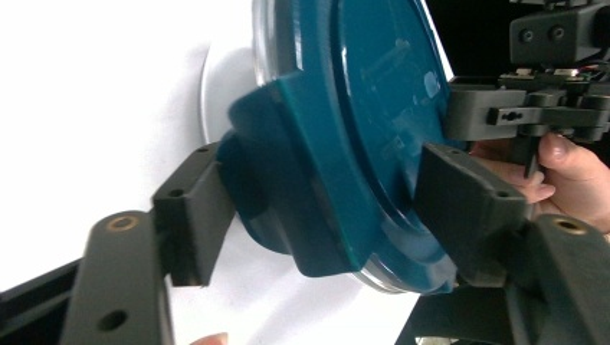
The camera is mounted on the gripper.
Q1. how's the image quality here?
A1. it's bright, with the white background nearly washed out and the nearby gripper parts a bit blurry.

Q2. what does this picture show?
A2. a close-up of a dark gripper around a glossy teal lid-like object over a white surface, with part of a hand at the right.

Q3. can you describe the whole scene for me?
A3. a dark gripper has its jaws on either side of a shiny teal piece that looks like a lid with a chunky tab, sitting over something clear or pale. the surface behind it is plain white. part of a person's hand shows on the right, next to the gripper's dark hardware.

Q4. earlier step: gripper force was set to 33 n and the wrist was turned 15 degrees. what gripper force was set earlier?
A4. 33 n

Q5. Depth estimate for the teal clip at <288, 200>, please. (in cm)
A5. 8.4

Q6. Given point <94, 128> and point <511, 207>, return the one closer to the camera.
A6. point <511, 207>

